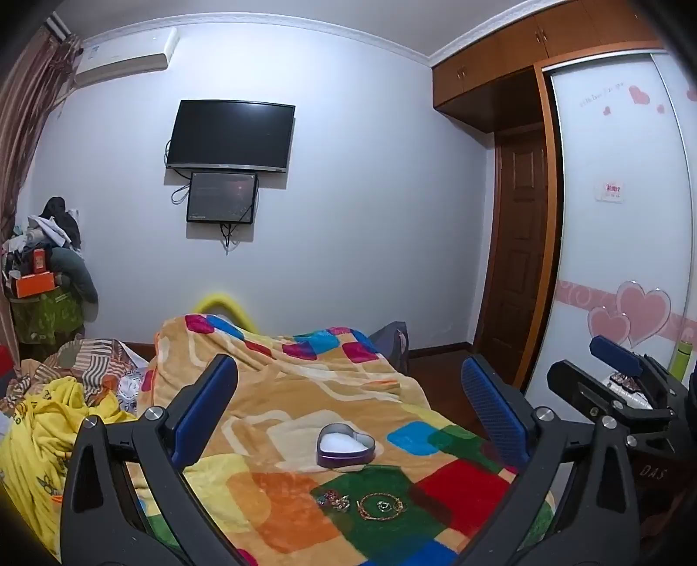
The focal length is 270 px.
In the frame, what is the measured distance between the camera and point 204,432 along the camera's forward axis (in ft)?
0.246

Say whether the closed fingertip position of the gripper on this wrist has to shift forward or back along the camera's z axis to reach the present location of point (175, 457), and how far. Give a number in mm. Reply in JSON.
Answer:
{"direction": "back", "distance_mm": 75}

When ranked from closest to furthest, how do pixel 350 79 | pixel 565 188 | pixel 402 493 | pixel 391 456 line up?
pixel 402 493 → pixel 391 456 → pixel 565 188 → pixel 350 79

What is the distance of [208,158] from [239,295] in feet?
2.697

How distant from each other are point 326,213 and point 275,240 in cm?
35.1

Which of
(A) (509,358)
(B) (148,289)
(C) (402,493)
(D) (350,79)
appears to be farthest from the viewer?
(A) (509,358)

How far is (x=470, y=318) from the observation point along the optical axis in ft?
7.411

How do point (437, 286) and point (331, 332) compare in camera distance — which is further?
point (437, 286)

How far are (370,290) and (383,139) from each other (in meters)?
1.043

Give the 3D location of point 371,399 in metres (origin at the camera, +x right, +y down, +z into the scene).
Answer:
(0.053, 0.278, 0.586)

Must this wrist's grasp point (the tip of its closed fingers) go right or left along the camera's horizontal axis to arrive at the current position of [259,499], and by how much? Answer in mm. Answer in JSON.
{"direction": "left", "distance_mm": 110}

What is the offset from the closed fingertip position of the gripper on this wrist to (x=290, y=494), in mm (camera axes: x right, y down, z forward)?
(-77, 248, 135)

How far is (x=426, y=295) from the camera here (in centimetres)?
200.4

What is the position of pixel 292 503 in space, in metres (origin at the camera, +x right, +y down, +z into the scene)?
(-0.071, 0.281, 0.245)

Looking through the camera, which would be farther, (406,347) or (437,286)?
(437,286)

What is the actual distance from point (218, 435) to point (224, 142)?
1430 mm

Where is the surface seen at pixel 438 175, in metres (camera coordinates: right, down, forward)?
(0.682, -0.796, 1.847)

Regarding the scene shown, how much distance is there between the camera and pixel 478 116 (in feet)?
5.431

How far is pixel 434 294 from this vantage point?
6.672 feet

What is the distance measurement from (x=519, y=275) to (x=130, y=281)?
2.689 metres

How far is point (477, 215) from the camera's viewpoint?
81.13 inches

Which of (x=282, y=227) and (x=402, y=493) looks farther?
(x=282, y=227)

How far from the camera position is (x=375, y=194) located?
1.696m

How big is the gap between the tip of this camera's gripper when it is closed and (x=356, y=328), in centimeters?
172.6

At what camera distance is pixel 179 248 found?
1.320m

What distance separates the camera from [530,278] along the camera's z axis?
1672 millimetres

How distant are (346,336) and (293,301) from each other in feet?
2.380
